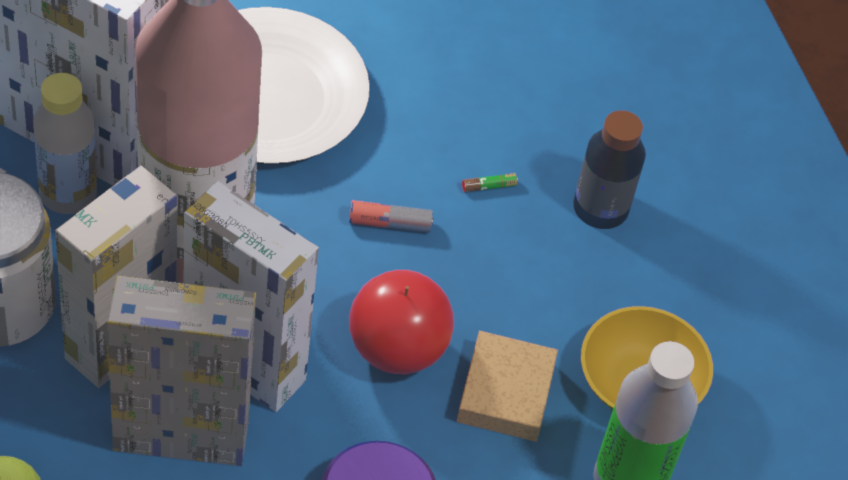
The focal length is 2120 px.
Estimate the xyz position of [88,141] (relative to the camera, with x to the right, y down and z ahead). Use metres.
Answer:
(-0.255, -0.075, 1.614)

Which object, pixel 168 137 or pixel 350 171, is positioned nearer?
pixel 168 137

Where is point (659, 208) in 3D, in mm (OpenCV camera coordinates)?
(192, -26, 1731)

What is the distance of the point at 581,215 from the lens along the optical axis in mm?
1712

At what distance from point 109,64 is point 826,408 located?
0.605 meters

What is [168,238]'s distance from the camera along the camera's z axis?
151.8 centimetres

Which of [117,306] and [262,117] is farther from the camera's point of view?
[262,117]

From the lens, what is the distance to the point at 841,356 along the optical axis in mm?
1663

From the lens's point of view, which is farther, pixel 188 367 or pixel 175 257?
pixel 175 257

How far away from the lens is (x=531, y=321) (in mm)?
1654

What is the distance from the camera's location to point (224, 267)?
1484 mm

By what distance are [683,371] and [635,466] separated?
104 mm

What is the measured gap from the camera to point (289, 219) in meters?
1.689

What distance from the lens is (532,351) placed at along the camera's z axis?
1.612m

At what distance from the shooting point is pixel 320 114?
174.8cm

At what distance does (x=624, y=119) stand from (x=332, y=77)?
265mm

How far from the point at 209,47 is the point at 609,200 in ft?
1.291
